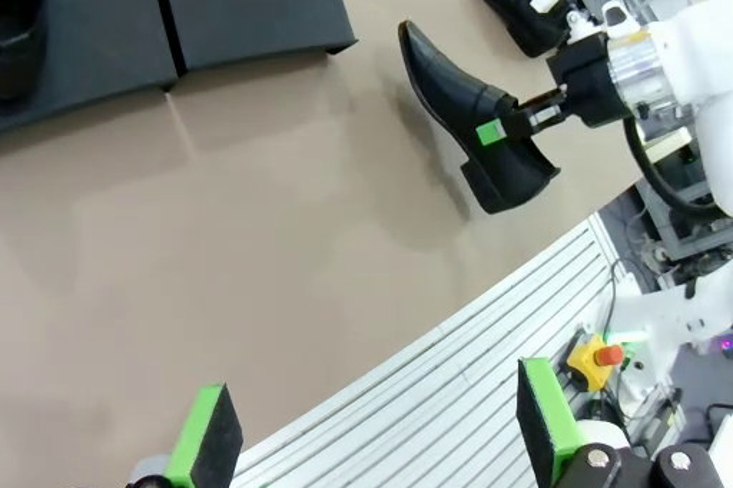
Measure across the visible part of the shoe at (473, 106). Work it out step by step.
Actual size ≈ 8.3 cm
Opposite edges: (442, 125), (501, 90)
Size in the image = √((501 − 442)² + (125 − 90)²) = 69 px
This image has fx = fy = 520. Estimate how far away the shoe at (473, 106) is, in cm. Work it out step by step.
Distance = focal length × actual size ÷ size in the image = 520 × 8.3 ÷ 69 = 62.6 cm
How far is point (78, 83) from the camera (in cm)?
39.7
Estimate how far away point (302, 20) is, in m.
0.54
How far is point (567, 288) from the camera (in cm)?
94.6
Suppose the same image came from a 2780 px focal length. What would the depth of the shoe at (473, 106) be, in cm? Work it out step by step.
Distance = focal length × actual size ÷ size in the image = 2780 × 8.3 ÷ 69 = 334.4 cm
